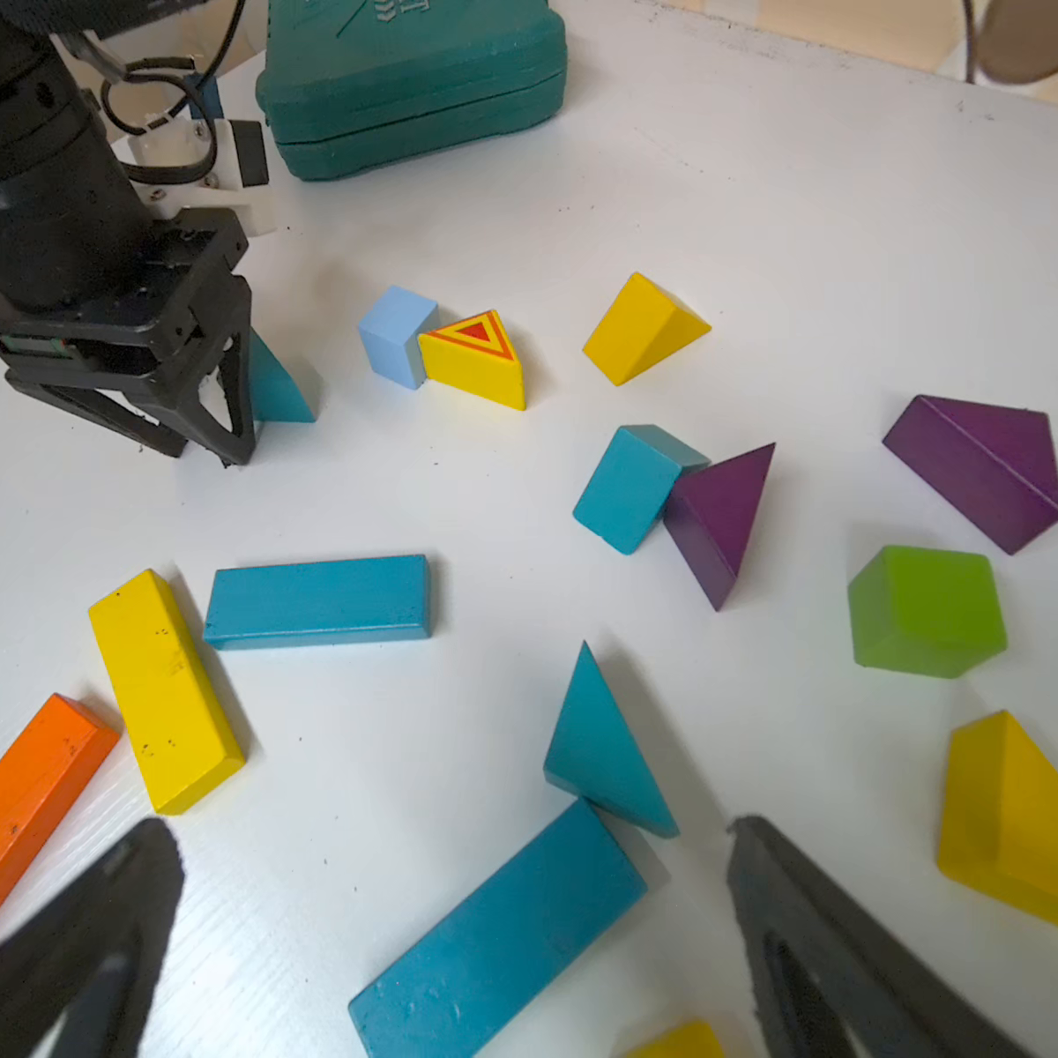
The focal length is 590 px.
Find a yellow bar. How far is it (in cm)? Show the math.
Pixel: (164, 691)
Edges: (121, 588), (203, 795)
Span in the image = sqrt((203 - 121)^2 + (795 - 588)^2) = 223 px
True span: about 9.2 cm
Distance from the camera = focal length * true span / span in the image = 590 * 9.2 / 223 = 24.3 cm
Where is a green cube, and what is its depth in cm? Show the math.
Pixel: (924, 608)
Edges: (921, 674), (934, 549)
Span in the image = sqrt((934 - 921)^2 + (674 - 549)^2) = 126 px
True span: about 3.9 cm
Distance from the camera = focal length * true span / span in the image = 590 * 3.9 / 126 = 18.3 cm
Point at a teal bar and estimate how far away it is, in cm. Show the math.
Pixel: (317, 599)
Edges: (207, 611), (430, 596)
Span in the image = sqrt((430 - 207)^2 + (611 - 596)^2) = 224 px
True span: about 9.2 cm
Distance from the camera = focal length * true span / span in the image = 590 * 9.2 / 224 = 24.2 cm
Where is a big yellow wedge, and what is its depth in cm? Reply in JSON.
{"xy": [1040, 851], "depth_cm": 15.4}
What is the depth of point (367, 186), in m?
0.391
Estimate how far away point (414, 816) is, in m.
0.205
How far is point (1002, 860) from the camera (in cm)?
15.5
